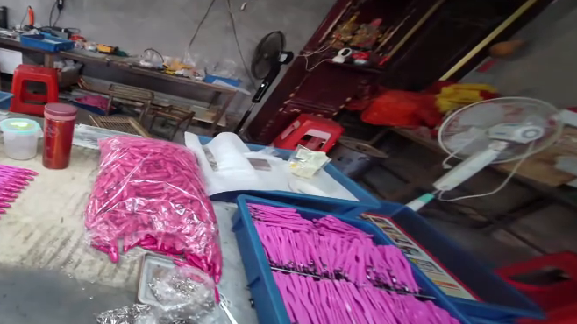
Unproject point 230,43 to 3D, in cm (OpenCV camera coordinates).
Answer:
(-43.9, -136.0, 247.0)

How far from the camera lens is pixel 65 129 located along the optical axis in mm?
421

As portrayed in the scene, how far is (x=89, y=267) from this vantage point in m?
0.321

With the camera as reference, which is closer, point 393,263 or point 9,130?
point 9,130

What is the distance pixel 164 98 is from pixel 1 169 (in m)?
2.773

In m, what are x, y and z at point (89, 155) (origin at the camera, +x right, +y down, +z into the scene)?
(-0.457, -0.027, 0.567)

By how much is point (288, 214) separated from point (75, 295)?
43.0 cm

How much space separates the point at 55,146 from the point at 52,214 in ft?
0.636

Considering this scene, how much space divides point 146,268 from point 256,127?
2795 millimetres

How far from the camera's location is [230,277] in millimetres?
463

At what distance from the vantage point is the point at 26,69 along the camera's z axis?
1.336 meters

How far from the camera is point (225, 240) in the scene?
543 millimetres

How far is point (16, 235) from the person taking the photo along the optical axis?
0.287 m

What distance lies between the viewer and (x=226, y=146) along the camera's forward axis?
77.5cm

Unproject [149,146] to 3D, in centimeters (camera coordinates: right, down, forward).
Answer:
(-26.4, -4.7, 53.5)

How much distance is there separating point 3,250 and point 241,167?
1.773ft

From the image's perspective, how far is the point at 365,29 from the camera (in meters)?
2.685

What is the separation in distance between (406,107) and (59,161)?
2.510m

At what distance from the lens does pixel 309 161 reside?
38.09 inches
